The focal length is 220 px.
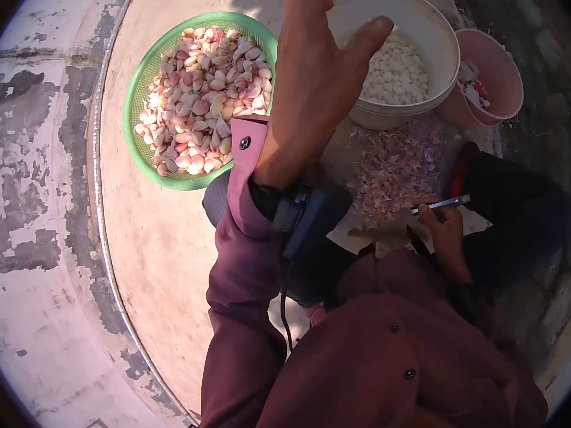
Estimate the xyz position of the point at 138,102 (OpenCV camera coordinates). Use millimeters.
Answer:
(-346, -252, 376)

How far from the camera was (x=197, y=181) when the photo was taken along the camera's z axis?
0.365m

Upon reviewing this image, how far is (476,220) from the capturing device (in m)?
0.529

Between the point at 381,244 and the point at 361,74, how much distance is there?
2.163 ft

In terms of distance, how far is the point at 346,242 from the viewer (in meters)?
0.726

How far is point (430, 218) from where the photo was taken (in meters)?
0.294

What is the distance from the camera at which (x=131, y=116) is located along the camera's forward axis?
370mm

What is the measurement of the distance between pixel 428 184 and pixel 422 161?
0.081 meters

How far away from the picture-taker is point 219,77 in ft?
1.102

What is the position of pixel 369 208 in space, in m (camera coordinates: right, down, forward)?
(0.268, -0.016, 0.669)

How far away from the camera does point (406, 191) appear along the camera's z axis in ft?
1.941

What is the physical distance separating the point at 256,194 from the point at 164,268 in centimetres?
125.0

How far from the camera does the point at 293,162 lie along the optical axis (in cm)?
15.0

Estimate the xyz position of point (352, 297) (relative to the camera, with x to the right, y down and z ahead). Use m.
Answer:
(0.112, 0.143, 0.343)

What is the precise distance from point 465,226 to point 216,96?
0.819 meters

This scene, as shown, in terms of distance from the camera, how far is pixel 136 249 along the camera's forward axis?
1.225 m

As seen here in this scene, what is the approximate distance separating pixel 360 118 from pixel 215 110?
0.471 metres
